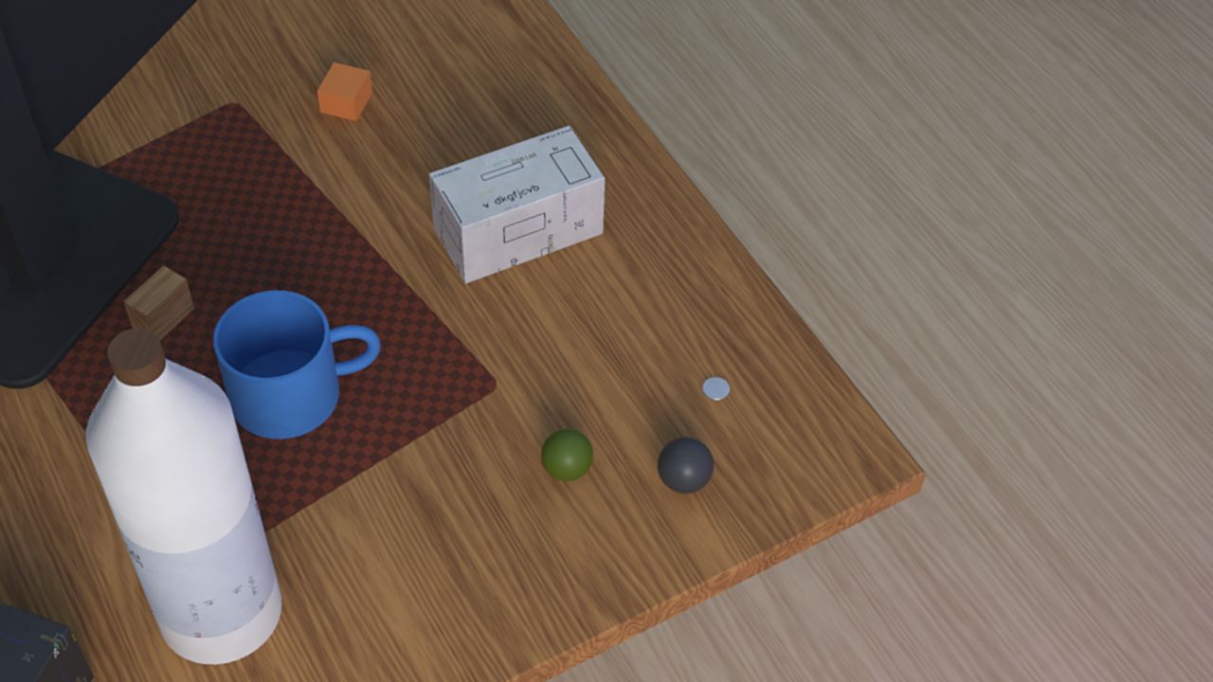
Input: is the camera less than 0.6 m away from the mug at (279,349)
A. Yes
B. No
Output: B
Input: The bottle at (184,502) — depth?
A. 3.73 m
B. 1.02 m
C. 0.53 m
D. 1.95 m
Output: B
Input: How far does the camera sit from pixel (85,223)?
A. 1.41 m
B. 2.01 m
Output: A
